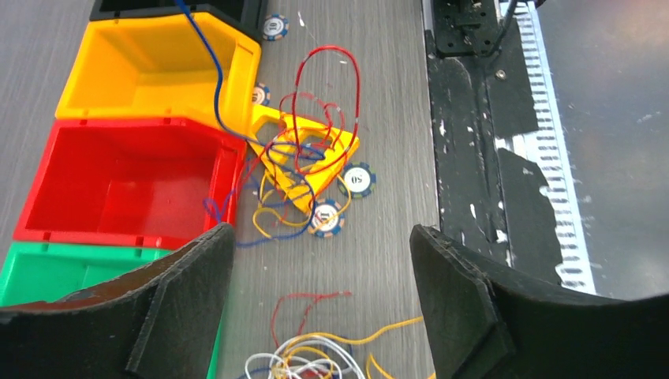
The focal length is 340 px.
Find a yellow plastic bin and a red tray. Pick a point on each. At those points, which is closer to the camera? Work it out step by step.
Yellow plastic bin: pixel (143, 75), depth ≈ 43.4 cm
Red tray: pixel (131, 173), depth ≈ 39.0 cm
Comparison: 39.0 < 43.4
Closer to the camera: red tray
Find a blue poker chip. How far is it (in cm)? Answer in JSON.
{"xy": [274, 28], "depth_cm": 43.3}
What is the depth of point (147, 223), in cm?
36.8
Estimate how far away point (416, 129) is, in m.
0.37
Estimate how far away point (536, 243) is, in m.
0.31
